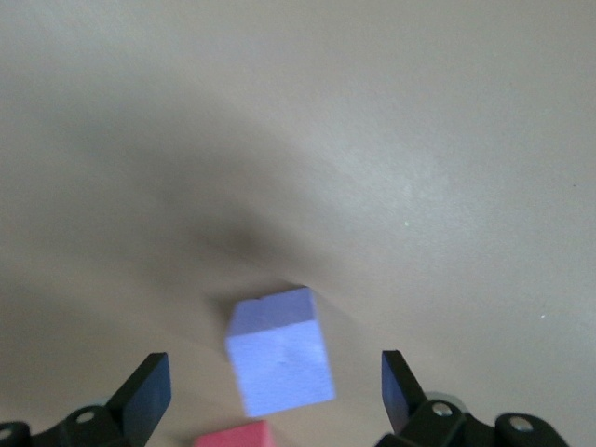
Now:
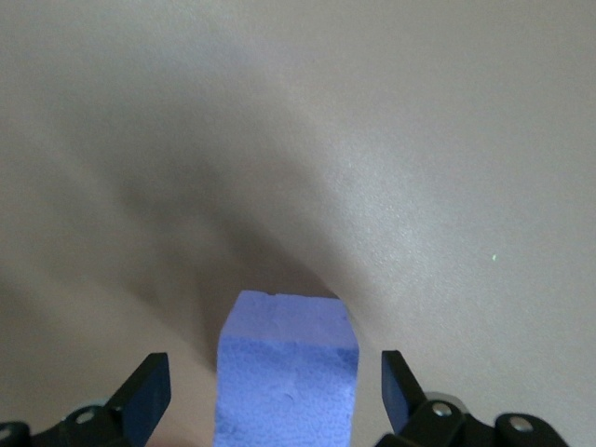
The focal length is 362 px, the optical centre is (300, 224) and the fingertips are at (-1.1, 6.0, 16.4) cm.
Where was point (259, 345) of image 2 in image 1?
[251, 336]
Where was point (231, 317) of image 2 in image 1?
[232, 323]
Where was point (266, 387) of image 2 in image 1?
[265, 362]
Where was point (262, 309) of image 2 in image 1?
[253, 312]
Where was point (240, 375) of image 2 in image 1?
[245, 359]
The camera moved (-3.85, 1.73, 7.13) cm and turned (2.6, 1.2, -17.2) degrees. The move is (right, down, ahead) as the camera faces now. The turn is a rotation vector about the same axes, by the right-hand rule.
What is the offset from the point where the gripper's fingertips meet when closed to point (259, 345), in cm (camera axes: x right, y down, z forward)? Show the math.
In image 1: (251, 336)
Lens distortion: small
With the camera's turn undone = (251, 336) rotated by (-2.6, -1.2, 17.2) degrees = (209, 333)
Parallax in x = 209 - 259 = -50 px
Pixels from centre = 209 - 300 = -91 px
Depth = (focal length * move right - pixels from centre * move ahead) / parallax = (362 * (-3.85) - (-91) * 7.13) / (-50) = (-1393.7 - (-648.83)) / (-50) = -744.87 / (-50) = 14.9 cm
Right of the camera = (x - centre x) * depth / focal length = (259 - 300) * 14.9 / 362 = -1.7 cm
Down from the camera = (y - centre y) * depth / focal length = (345 - 224) * 14.9 / 362 = 5.0 cm
Offset = (right, down, depth) - fingertips = (-1.7, 5.0, 14.9) - (-1.1, 6.0, 16.4) = (-0.6, -1.0, -1.5) cm
If I closed now, would that point be between the fingertips? maybe
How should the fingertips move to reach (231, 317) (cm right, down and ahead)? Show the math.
In image 1: (232, 323)
Lens distortion: small
With the camera's turn undone = (232, 323) rotated by (-2.6, -1.2, 17.2) degrees = (194, 315)
Parallax in x = 194 - 231 = -37 px
Pixels from centre = 194 - 300 = -106 px
Depth = (focal length * move right - pixels from centre * move ahead) / parallax = (362 * (-3.85) - (-106) * 7.13) / (-37) = (-1393.7 - (-755.78)) / (-37) = -637.92 / (-37) = 17.2 cm
Right of the camera = (x - centre x) * depth / focal length = (231 - 300) * 17.2 / 362 = -3.3 cm
Down from the camera = (y - centre y) * depth / focal length = (317 - 224) * 17.2 / 362 = 4.4 cm
Offset = (right, down, depth) - fingertips = (-3.3, 4.4, 17.2) - (-1.1, 6.0, 16.4) = (-2.2, -1.6, 0.8) cm
If I closed now, would that point be between the fingertips? maybe
